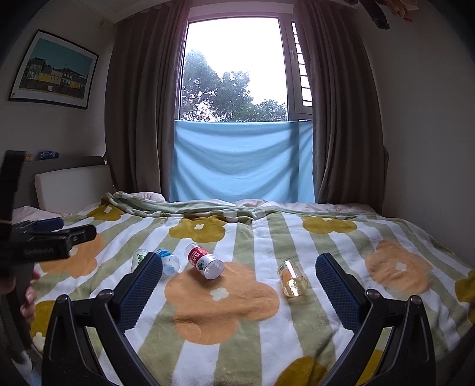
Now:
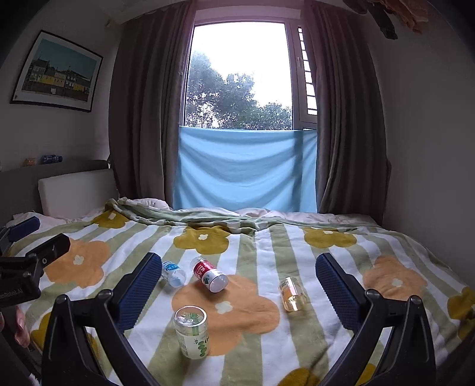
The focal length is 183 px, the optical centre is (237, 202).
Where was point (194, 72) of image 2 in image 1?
[190, 70]
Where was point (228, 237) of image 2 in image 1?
[224, 226]
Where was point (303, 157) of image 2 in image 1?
[299, 148]
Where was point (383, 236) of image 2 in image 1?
[384, 222]
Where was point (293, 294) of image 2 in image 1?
[293, 277]
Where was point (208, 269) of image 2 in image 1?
[202, 255]
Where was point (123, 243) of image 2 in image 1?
[117, 234]
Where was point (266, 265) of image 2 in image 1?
[264, 251]
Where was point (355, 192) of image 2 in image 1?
[353, 182]
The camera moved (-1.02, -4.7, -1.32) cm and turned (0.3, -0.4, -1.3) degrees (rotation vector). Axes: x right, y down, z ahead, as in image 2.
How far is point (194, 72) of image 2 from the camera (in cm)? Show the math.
Match in image 1: (190, 70)
Lens distortion: too large to triangulate
Estimated depth ~ 118.9 cm
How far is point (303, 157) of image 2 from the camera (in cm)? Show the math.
Match in image 1: (299, 148)
Lens distortion: too large to triangulate
Estimated depth ~ 126.5 cm
